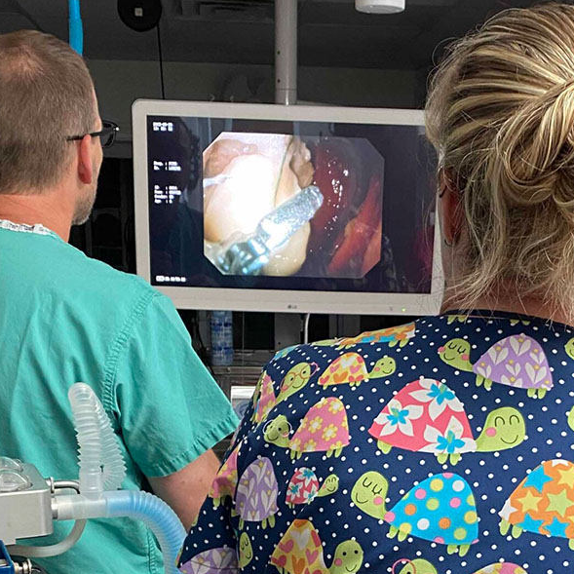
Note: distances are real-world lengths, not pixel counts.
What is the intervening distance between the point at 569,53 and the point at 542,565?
372mm

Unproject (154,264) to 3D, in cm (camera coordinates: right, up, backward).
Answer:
(-28, 5, -172)

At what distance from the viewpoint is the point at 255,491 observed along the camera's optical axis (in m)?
0.66

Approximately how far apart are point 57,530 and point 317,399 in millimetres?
522

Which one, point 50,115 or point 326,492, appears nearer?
point 326,492

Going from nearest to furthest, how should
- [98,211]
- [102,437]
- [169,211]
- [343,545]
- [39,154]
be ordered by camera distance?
[343,545]
[102,437]
[39,154]
[169,211]
[98,211]

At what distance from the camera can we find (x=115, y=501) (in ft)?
2.29

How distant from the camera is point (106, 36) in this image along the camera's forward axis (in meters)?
4.24

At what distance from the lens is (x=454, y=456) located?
0.58 metres

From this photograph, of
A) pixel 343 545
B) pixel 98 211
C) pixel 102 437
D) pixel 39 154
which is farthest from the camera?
pixel 98 211

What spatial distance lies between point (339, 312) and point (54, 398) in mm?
857

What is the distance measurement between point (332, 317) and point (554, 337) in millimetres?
2760

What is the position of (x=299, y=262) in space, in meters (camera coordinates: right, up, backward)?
(0.03, 0.05, -1.72)

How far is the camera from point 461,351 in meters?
0.61

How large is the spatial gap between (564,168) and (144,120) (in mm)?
1237

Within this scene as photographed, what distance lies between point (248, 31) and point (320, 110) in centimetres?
249

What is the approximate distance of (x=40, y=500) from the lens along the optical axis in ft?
2.04

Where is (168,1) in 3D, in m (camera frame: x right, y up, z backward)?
(-0.49, 1.17, -3.43)

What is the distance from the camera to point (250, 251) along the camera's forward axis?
1714 millimetres

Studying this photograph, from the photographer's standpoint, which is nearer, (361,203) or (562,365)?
(562,365)

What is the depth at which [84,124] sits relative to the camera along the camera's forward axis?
3.72ft

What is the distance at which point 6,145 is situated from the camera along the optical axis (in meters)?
1.07

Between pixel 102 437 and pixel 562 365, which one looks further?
pixel 102 437
